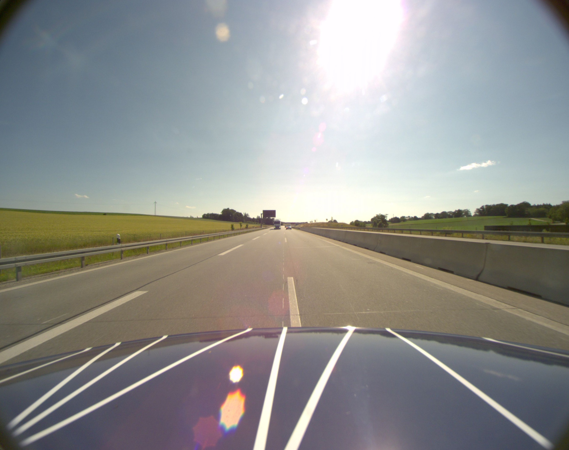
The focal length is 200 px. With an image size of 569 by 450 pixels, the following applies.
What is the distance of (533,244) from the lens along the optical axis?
13.5 m

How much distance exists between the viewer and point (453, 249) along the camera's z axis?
624 cm

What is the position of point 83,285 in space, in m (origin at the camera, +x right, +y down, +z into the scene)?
(-6.18, 1.78, 6.11)

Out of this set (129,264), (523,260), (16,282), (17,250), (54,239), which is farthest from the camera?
(54,239)

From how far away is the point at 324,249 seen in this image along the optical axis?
12768mm

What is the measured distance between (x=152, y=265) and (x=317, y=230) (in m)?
25.4

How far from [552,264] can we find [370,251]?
25.4 feet

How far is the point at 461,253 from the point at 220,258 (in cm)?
981

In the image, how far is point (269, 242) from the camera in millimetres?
19129

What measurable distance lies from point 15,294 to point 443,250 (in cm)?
1273

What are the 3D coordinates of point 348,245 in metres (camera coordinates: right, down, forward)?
(4.79, 1.38, 15.17)

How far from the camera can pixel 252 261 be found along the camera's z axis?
364 inches

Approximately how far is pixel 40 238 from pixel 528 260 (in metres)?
36.0

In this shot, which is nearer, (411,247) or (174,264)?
(411,247)

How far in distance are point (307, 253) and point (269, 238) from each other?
12692 mm

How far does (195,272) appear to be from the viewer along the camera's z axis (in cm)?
740

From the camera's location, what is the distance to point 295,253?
11.5m

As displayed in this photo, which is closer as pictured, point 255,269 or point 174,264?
point 255,269

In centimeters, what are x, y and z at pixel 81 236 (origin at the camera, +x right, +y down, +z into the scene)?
(-2618, 117, 2565)

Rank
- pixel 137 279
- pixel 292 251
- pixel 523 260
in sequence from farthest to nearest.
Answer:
pixel 292 251
pixel 137 279
pixel 523 260

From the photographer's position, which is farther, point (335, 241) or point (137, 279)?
point (335, 241)

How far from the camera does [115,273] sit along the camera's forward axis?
7.56 meters

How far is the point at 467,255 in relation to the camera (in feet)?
18.7
